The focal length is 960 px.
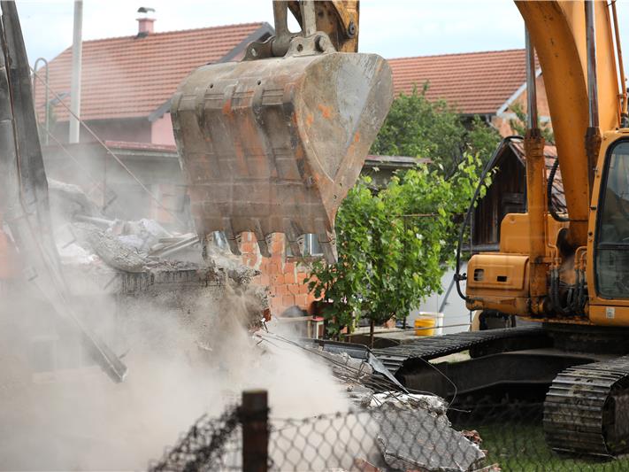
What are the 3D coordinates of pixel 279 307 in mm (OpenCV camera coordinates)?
(-512, 1037, 13863)

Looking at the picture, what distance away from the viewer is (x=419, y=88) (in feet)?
109

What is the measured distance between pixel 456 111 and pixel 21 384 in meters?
26.4

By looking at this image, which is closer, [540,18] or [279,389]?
[279,389]

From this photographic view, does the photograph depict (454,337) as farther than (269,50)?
Yes

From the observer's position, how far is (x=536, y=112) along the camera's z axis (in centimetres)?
871

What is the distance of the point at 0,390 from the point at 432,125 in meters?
23.2

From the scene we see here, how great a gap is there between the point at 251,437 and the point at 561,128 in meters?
6.07

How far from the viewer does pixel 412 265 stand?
38.7 feet

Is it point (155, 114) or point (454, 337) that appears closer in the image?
point (454, 337)

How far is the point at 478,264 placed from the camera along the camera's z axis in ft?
30.9

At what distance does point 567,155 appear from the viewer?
874cm

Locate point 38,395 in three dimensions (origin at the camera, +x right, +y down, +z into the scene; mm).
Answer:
(-1583, 913, 5480)

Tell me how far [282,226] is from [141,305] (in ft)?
3.61

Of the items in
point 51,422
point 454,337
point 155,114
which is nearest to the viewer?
point 51,422

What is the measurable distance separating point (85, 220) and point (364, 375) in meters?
2.35

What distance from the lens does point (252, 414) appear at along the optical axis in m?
3.31

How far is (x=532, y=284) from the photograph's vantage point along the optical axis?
896cm

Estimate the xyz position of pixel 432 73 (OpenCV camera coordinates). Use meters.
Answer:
(4.29, -5.90, 34.99)

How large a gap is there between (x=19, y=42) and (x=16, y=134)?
51 cm

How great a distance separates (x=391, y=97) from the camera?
5.90 meters

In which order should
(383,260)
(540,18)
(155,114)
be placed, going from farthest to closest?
(155,114) → (383,260) → (540,18)

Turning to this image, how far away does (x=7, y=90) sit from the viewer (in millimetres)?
5287
